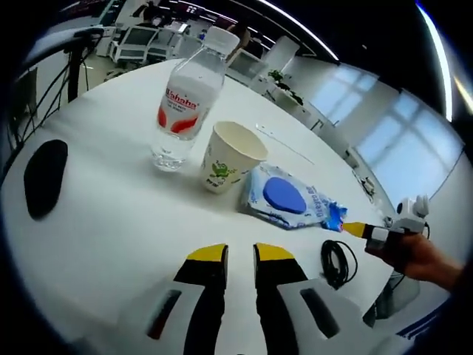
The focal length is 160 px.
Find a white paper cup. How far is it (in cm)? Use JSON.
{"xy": [235, 149], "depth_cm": 15.8}
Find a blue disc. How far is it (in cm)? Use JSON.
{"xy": [281, 195], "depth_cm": 27.9}
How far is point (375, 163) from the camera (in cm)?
188.8
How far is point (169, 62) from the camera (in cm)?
52.3
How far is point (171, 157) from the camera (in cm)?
17.7
